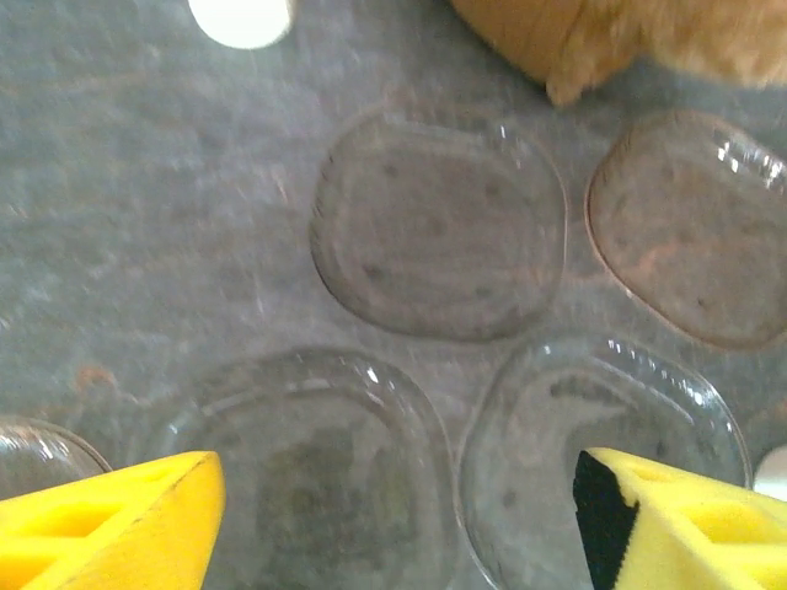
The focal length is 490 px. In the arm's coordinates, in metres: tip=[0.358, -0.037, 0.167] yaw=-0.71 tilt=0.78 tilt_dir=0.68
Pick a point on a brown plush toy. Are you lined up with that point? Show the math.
Brown plush toy: pixel (569, 43)
Spot straight below the gripper: (342, 461)
Gap right in the image ≈ 0.118 m
Gap up in the image ≈ 0.220 m
Image right, in the arm's axes = (cos(yaw), sin(yaw)) = (cos(-0.71), sin(-0.71)) = (0.758, -0.652)
Image up, in the arm's axes = (-sin(yaw), cos(yaw)) = (0.652, 0.758)
Move = gap right · image right + gap up · image up = 0.118 · (0.758, -0.652) + 0.220 · (0.652, 0.758) = (0.233, 0.090) m
Goal = tip + move = (0.358, -0.037) + (0.233, 0.090) = (0.591, 0.053) m
Distance to move = √(0.233² + 0.090²) = 0.250 m
Lined up (within 0.02 m)? 0.250 ≥ 0.02, so no
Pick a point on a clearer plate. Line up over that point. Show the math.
Clearer plate: pixel (569, 393)
Spot straight below the gripper: (342, 461)
Gap right in the image ≈ 0.123 m
Gap up in the image ≈ 0.035 m
Image right, in the arm's axes = (cos(yaw), sin(yaw)) = (cos(-0.71), sin(-0.71)) = (0.758, -0.652)
Image up, in the arm's axes = (-sin(yaw), cos(yaw)) = (0.652, 0.758)
Move = gap right · image right + gap up · image up = 0.123 · (0.758, -0.652) + 0.035 · (0.652, 0.758) = (0.116, -0.054) m
Goal = tip + move = (0.358, -0.037) + (0.116, -0.054) = (0.474, -0.091) m
Distance to move = √(0.116² + (-0.054)²) = 0.128 m
Lined up before the move (within 0.02 m)? 0.128 ≥ 0.02, so no
